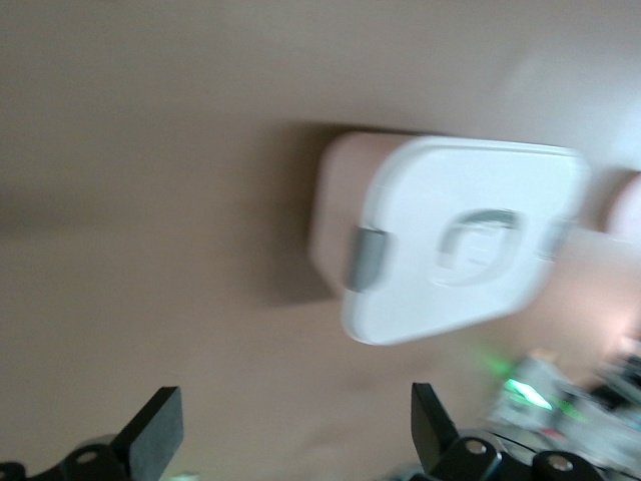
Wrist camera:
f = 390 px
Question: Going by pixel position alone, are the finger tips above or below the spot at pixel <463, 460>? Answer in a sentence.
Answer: The finger tips appear above the spot at pixel <463, 460> in the camera image.

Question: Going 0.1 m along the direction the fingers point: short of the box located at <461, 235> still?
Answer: Yes

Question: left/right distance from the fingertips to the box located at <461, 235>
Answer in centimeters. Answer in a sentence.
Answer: The side offset from the fingertips to the box located at <461, 235> works out to 16.1 cm right.

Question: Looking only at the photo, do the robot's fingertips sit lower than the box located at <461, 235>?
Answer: Yes.

